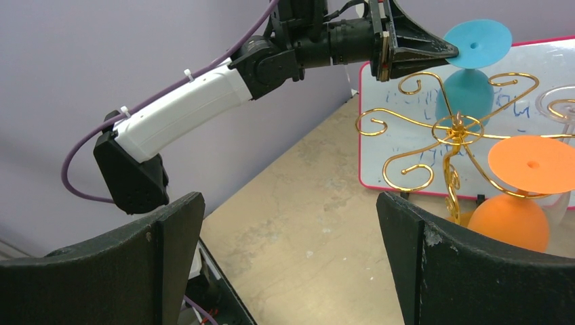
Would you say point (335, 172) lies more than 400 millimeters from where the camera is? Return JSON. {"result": true}
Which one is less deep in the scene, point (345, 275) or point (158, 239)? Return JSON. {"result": "point (158, 239)"}
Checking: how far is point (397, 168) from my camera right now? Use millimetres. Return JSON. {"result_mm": 676}
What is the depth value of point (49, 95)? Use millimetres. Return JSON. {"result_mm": 582}
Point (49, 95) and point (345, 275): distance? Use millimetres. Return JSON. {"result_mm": 703}
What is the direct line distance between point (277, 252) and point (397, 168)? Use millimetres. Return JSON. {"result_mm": 346}
